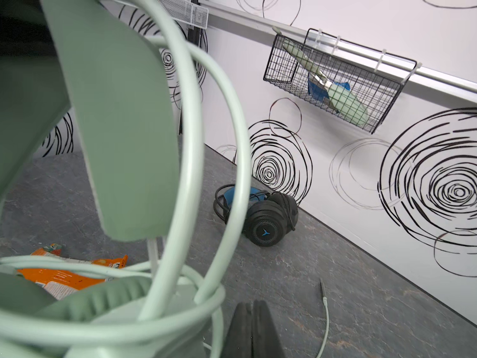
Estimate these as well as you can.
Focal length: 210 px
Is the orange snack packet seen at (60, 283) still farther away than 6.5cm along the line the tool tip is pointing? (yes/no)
Yes.

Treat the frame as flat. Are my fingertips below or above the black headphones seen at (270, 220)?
The fingertips appear below the black headphones seen at (270, 220) in the frame.

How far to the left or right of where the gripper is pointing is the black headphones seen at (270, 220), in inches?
2in to the right to line up with the black headphones seen at (270, 220).

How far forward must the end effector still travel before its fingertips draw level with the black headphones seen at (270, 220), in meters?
The black headphones seen at (270, 220) is 0.33m ahead.

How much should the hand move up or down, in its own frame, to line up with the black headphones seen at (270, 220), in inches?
The TCP, moving up or down in the gripper's own frame to center on the black headphones seen at (270, 220), needs to go 7in down.

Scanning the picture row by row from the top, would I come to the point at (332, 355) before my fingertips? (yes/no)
No.

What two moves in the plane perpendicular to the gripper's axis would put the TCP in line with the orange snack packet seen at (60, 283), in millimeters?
The in-plane displacement from the gripper axis to the orange snack packet seen at (60, 283) amounts to 254mm to the left and 148mm down.

